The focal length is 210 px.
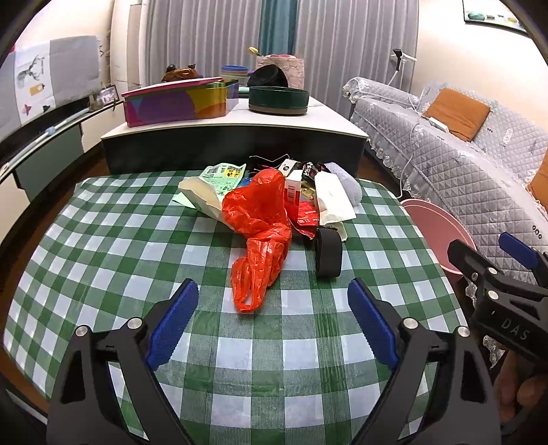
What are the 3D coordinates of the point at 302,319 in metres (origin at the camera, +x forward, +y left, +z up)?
(0.197, -0.029, -0.097)

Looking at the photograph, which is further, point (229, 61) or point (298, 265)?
point (229, 61)

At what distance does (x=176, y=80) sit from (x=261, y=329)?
22.75 inches

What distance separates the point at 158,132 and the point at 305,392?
0.47 m

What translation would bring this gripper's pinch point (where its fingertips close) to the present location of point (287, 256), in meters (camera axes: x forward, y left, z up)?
(0.129, -0.017, -0.007)

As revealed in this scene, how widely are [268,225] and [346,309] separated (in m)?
0.13

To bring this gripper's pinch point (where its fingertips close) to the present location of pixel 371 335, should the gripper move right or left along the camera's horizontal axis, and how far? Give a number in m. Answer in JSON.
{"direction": "right", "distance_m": 0.042}

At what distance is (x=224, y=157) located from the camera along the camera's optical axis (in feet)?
1.30

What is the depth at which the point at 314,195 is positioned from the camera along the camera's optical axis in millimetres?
310

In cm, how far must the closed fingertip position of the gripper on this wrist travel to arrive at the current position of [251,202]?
10.5

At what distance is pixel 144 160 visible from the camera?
0.39 m

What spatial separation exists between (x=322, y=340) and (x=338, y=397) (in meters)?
0.06

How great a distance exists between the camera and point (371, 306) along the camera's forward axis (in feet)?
0.26

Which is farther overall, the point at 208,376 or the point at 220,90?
the point at 220,90

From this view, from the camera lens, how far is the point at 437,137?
2.179 feet

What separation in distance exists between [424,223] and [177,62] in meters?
2.42

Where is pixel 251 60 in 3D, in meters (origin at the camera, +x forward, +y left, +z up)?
(1.620, 0.219, 1.614)

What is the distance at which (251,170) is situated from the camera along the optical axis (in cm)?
37.3

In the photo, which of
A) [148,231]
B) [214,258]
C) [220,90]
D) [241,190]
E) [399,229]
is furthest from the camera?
[220,90]

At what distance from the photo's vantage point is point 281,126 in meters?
0.36

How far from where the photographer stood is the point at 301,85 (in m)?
0.79

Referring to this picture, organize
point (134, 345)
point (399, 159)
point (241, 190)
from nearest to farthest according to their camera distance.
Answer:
1. point (134, 345)
2. point (241, 190)
3. point (399, 159)

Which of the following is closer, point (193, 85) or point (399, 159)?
point (193, 85)

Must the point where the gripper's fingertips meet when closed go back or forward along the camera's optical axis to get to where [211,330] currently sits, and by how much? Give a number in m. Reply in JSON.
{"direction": "forward", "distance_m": 0.049}

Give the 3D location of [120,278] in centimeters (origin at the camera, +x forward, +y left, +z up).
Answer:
(20.5, 19.0, -6.9)

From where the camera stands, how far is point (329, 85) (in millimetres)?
1812

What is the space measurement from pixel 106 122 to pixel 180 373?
5.839 feet
